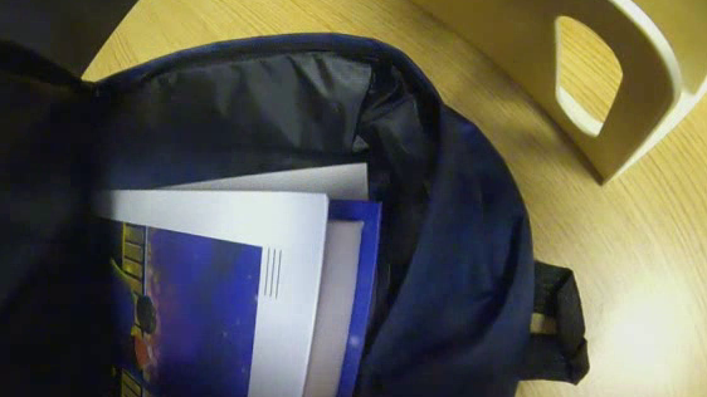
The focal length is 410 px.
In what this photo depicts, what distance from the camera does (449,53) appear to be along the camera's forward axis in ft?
0.749

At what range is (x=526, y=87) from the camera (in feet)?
0.685

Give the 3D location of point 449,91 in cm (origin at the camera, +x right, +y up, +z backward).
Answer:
(5.9, 7.0, -22.5)

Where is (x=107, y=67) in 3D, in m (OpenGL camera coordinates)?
(-0.250, 0.174, -0.362)

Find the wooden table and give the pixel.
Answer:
(666, 333)

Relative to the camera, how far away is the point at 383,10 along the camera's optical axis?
247 millimetres

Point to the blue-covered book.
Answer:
(230, 347)

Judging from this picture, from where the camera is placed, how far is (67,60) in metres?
0.344

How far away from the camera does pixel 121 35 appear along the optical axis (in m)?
0.362

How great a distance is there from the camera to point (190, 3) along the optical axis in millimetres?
321

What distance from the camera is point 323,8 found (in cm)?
26.4

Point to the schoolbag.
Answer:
(450, 284)

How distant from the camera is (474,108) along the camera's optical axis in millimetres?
218
